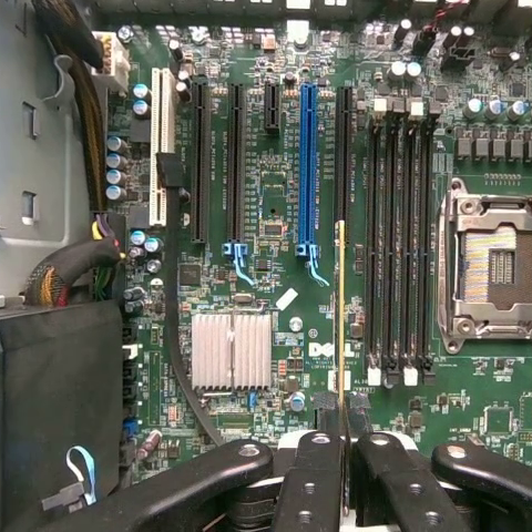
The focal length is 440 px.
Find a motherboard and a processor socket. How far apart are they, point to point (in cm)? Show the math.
Motherboard: pixel (386, 248), depth ~ 25.4 cm
Processor socket: pixel (502, 243), depth ~ 25.5 cm
Gap in the image plane ~ 6.9 cm
Depth gap = 25.5 - 25.4 = 0.1 cm
Distance = sqrt(gap in the image plane**2 + depth gap**2) = sqrt(6.9**2 + 0.1**2) = 6.9 cm
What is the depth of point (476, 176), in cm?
25.7
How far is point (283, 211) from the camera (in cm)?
25.4
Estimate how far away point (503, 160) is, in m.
0.257
